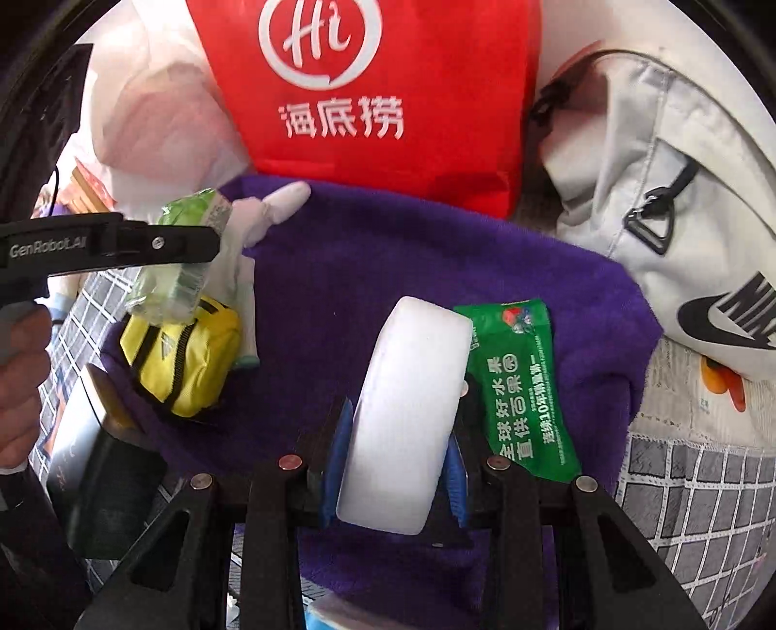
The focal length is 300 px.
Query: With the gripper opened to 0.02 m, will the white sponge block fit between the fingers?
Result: no
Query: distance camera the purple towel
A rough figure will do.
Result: The purple towel has a depth from the camera of 0.20 m.
